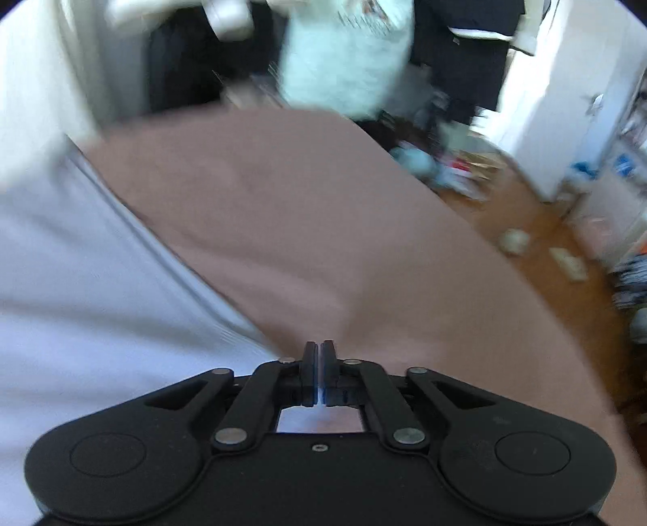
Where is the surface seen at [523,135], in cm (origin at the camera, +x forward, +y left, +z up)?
(186.9, -168.0, 119.7)

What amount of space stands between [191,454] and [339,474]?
0.095 ft

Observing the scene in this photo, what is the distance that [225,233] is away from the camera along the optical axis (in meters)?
0.249

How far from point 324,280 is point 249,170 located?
0.162 metres

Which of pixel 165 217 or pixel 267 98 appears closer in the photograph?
pixel 165 217

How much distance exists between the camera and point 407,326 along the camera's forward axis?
218mm

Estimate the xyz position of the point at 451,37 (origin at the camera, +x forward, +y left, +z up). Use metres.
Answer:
(0.791, -0.500, 0.922)

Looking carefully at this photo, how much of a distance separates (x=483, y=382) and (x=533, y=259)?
1.502 metres

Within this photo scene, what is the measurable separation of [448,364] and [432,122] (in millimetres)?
1365

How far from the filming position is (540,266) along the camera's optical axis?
1.283m

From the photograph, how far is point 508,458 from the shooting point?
1.76 inches

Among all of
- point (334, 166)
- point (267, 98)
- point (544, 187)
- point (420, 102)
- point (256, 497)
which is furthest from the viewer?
point (544, 187)

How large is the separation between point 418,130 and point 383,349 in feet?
4.601

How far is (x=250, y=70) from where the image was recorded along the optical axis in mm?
678

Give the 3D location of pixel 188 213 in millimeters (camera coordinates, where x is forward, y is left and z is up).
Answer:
(260, 121, 64)

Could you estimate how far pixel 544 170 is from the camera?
1.808 meters

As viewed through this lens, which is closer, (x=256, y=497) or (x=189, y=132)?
(x=256, y=497)

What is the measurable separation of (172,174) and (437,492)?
1.134 ft

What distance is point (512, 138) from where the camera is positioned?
77.26 inches

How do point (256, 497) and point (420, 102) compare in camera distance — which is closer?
point (256, 497)

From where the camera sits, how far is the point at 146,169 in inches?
11.51

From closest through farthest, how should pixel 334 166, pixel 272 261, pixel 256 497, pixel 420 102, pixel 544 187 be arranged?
1. pixel 256 497
2. pixel 272 261
3. pixel 334 166
4. pixel 420 102
5. pixel 544 187

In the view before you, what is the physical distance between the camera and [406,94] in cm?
113.6
